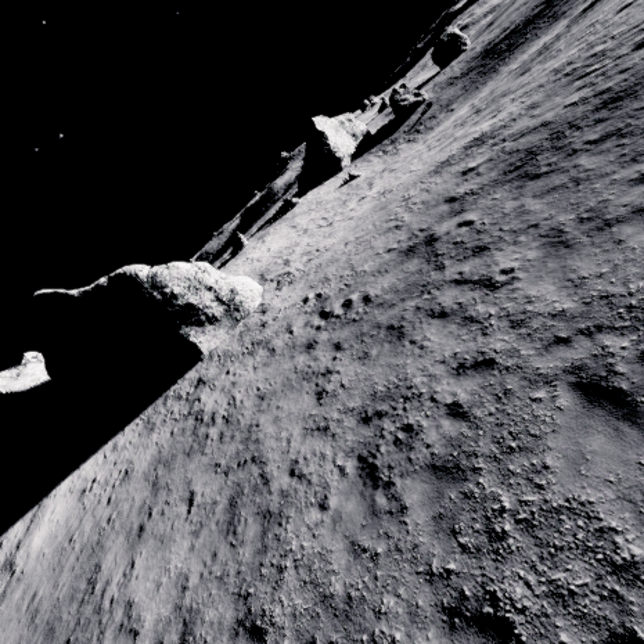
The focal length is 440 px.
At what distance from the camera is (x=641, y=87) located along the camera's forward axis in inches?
435

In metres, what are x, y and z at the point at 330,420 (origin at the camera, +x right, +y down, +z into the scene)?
(0.20, 2.27, 10.40)

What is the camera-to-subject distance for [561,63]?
763 inches

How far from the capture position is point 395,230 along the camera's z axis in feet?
57.6

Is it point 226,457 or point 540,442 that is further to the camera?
point 226,457

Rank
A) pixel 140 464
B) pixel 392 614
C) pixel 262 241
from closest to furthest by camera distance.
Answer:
pixel 392 614 → pixel 140 464 → pixel 262 241

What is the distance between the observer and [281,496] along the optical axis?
31.3ft

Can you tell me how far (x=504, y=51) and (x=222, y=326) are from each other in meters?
41.7

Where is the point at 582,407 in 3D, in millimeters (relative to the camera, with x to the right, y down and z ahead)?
(3475, 1135, 5950)

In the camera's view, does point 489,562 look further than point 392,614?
No

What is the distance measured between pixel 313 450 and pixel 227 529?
260 cm

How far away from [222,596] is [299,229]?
108 ft

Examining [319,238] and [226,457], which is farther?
[319,238]

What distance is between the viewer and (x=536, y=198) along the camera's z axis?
430 inches

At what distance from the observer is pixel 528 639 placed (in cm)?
459

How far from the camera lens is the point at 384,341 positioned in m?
11.3

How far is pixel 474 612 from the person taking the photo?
514cm

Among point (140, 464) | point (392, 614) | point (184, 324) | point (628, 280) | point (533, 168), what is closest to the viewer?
point (392, 614)

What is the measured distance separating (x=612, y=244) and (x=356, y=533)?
21.7 feet

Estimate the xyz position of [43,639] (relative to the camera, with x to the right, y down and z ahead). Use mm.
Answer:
(-7310, 8311, 11984)

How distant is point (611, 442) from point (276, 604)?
5.70 m

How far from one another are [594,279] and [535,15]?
49.6 metres

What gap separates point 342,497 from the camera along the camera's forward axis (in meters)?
8.19
